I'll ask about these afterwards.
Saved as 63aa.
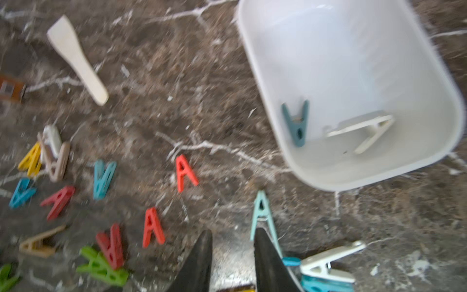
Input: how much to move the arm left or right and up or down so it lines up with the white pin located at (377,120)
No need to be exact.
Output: 18 cm to the right and 2 cm up.
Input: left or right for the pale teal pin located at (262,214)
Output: Right.
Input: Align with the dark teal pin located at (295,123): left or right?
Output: Right.
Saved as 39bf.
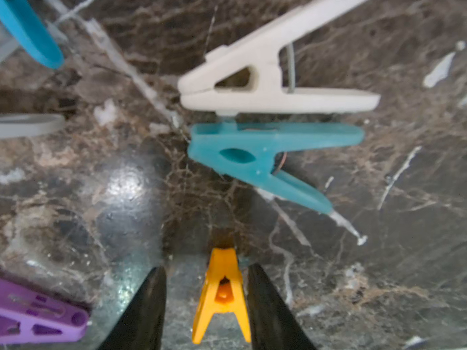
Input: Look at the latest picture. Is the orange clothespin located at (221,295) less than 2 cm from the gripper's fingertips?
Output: Yes.
